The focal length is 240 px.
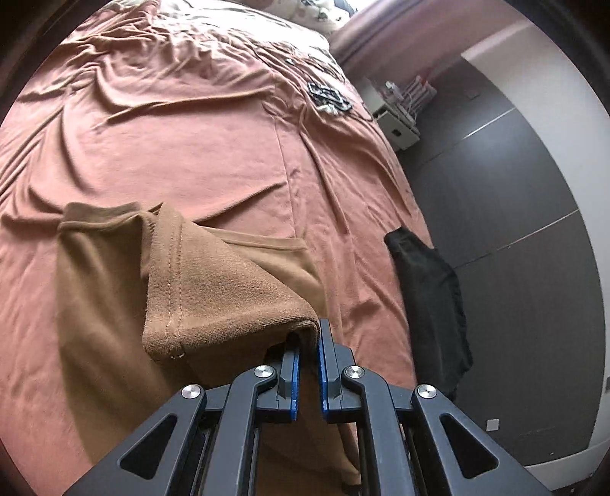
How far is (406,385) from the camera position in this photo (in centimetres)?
33.8

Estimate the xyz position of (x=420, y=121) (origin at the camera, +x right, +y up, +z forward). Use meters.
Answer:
(0.837, 1.044, 1.335)

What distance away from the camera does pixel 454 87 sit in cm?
106.5

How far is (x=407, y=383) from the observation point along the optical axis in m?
0.34

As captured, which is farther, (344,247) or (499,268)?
(499,268)

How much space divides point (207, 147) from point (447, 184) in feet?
4.82

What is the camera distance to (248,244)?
0.808 feet

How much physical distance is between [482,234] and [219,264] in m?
1.46

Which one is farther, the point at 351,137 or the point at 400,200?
the point at 400,200

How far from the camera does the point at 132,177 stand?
0.20m

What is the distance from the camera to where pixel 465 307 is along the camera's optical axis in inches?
46.09

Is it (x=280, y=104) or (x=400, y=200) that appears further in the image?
(x=400, y=200)

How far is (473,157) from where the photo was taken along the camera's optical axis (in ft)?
3.52

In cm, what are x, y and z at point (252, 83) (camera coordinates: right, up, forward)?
(-10.5, 35.3, 35.0)

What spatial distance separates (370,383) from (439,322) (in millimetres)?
431

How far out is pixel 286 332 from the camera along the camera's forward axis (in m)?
0.10

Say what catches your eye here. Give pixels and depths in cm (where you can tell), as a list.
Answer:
- dark wardrobe (515,198)
- pink bedspread (183,145): 25.1 cm
- brown garment (214,290): 10.8 cm
- black garment (431,301): 41.5 cm

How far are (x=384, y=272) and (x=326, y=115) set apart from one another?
13.80 inches
